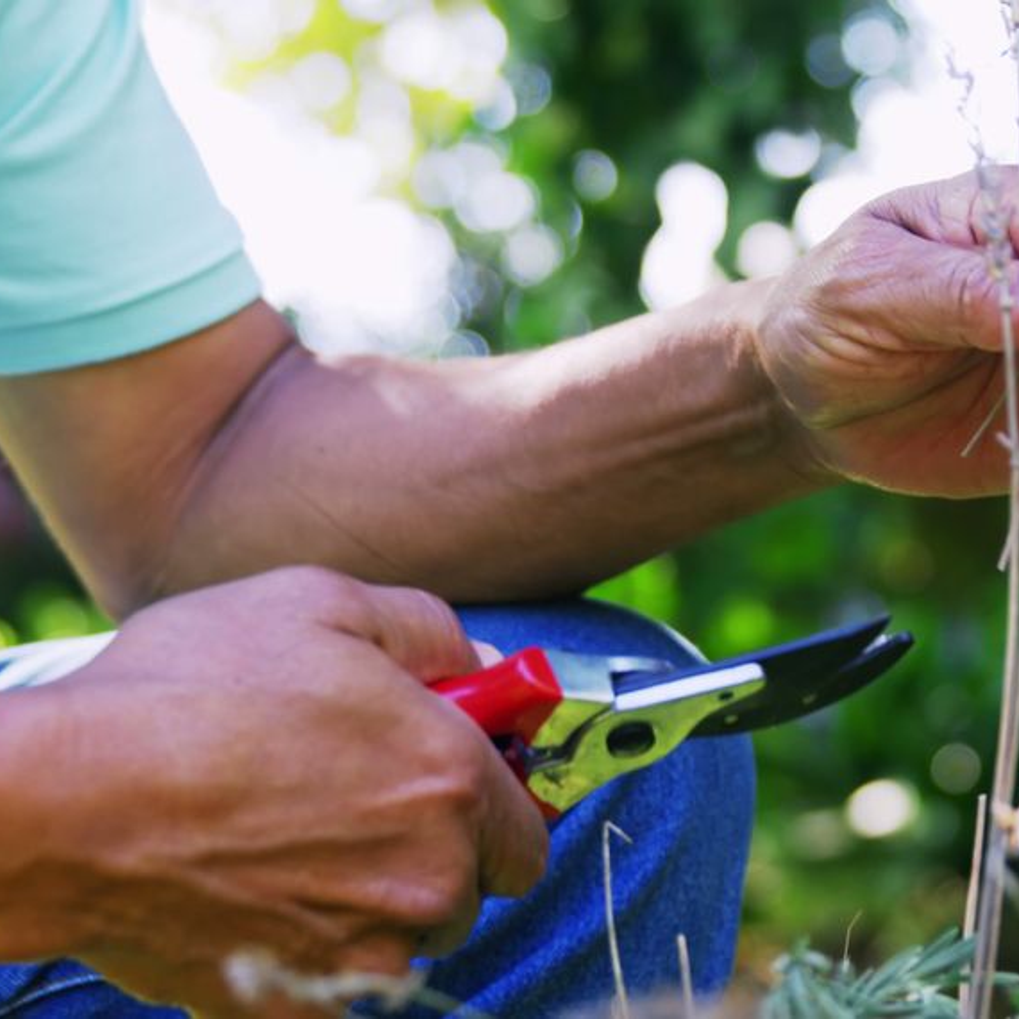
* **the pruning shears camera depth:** 31 in.
